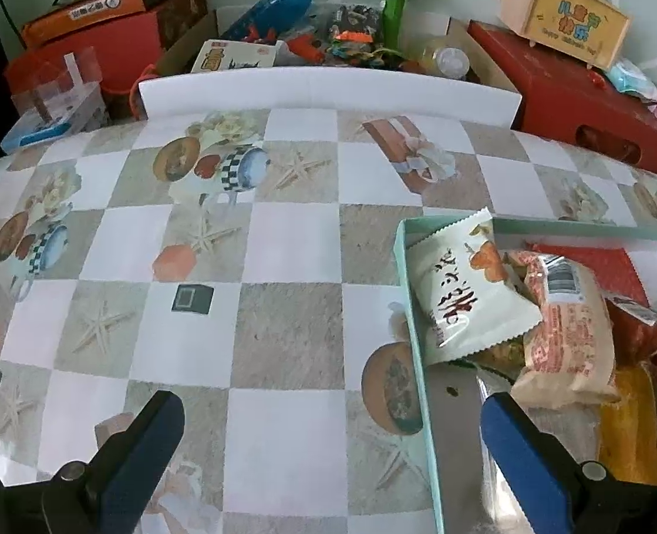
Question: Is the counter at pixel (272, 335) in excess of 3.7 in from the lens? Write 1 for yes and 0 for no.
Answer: 1

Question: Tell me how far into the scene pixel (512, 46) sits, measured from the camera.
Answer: The depth is 16.2 in.

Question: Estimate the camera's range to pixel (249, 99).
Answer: I'd say 12.8 in.

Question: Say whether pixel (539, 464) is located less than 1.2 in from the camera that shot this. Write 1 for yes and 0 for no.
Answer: 0

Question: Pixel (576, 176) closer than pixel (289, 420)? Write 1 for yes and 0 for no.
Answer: 0

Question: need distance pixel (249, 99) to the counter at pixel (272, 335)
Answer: Roughly 9.7 in in a straight line.

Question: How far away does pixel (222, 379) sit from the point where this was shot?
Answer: About 7.1 in.

